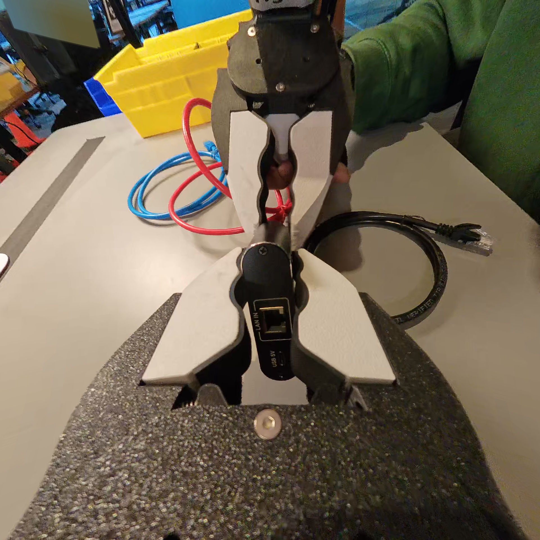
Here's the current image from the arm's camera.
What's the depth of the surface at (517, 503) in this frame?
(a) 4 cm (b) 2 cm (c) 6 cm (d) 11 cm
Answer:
d
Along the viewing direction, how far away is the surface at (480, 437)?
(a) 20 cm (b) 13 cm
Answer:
b
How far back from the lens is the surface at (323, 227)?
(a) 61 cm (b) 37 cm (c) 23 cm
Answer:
c
